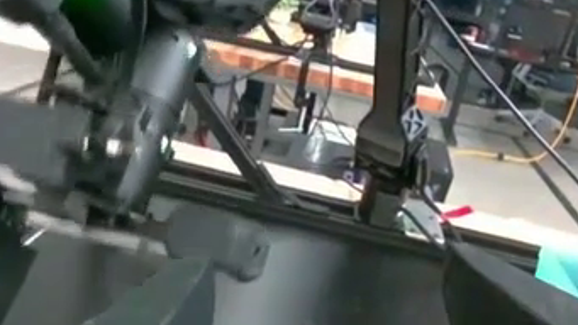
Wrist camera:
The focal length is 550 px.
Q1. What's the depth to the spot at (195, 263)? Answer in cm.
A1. 9.5 centimetres

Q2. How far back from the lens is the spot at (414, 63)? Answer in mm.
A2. 590 millimetres

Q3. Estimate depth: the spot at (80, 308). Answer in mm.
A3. 472 millimetres

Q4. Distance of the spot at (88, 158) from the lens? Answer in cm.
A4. 25.2 centimetres

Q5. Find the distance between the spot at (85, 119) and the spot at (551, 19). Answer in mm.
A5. 4175 millimetres

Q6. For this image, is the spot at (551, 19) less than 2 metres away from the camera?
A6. no

